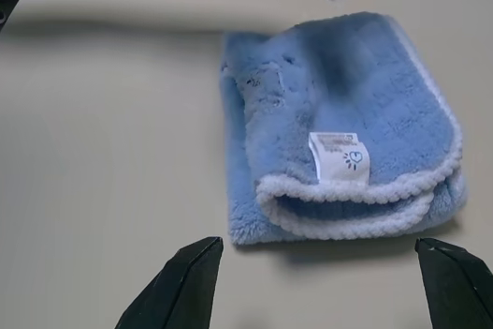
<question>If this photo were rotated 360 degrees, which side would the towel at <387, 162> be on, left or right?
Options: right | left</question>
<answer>right</answer>
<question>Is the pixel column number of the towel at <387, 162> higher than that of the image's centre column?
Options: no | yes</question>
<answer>yes</answer>
